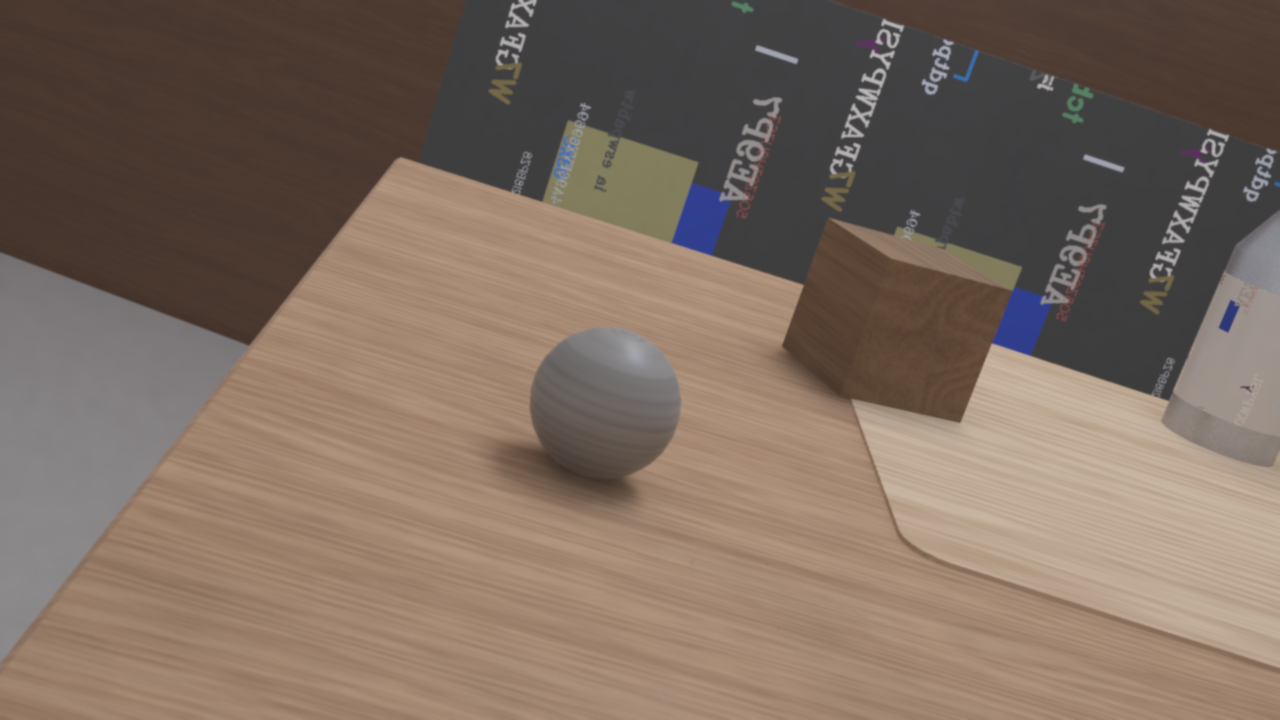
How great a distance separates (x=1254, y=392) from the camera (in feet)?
2.363

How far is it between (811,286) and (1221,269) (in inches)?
25.31

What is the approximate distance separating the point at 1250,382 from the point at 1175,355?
48.9 cm

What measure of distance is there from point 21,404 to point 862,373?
236.2cm

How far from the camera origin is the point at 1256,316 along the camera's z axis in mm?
716

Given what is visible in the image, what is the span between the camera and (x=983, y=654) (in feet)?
1.328

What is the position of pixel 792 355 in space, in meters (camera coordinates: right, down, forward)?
(0.059, -0.002, 0.641)

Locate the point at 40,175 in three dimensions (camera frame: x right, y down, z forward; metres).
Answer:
(-1.220, -0.375, 3.352)

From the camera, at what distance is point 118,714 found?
0.258 meters

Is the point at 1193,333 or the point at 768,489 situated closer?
the point at 768,489

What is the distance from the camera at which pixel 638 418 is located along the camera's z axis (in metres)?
0.415

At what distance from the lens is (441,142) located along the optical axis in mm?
1139

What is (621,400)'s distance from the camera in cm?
41.4

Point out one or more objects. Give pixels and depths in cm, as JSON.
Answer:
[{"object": "ball", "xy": [605, 402], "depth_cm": 41.3}]

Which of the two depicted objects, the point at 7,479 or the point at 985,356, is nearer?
the point at 985,356

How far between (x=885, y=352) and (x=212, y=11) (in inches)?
112.49

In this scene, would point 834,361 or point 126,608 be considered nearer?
point 126,608

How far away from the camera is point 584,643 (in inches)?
13.28
